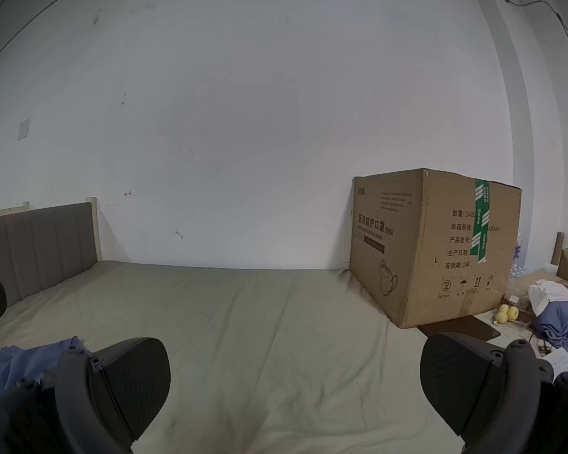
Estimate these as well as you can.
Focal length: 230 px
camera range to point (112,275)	93 cm
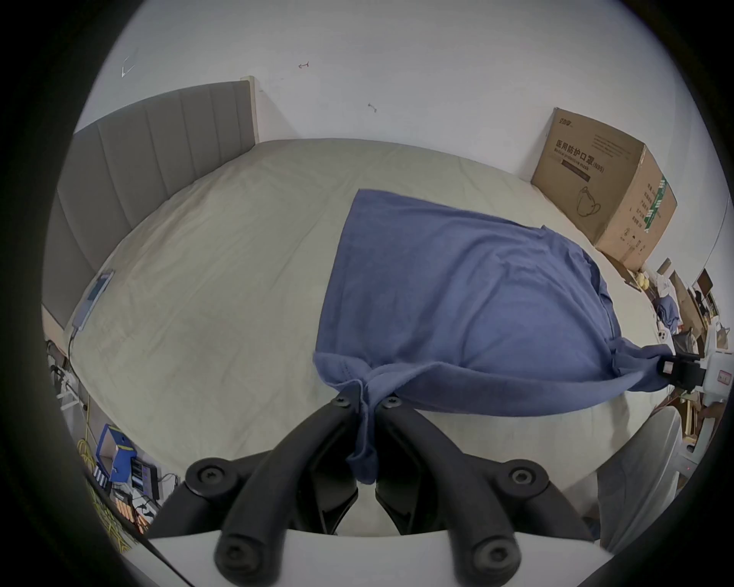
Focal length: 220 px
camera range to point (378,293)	26 cm
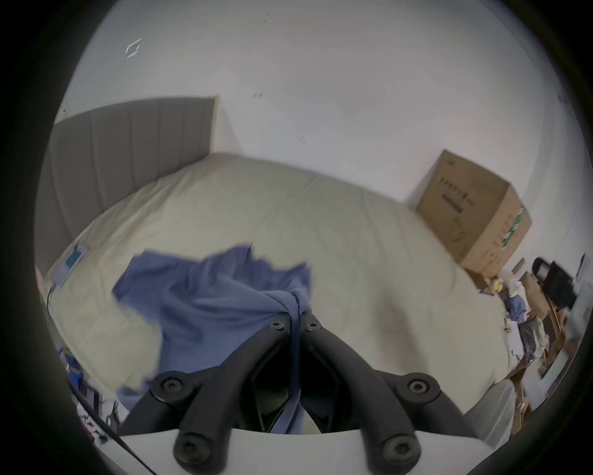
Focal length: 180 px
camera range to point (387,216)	78 cm
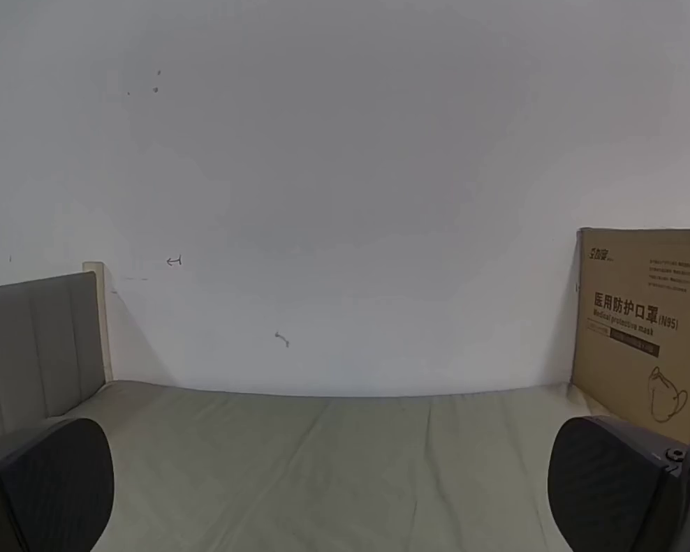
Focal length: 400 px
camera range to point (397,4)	104 cm
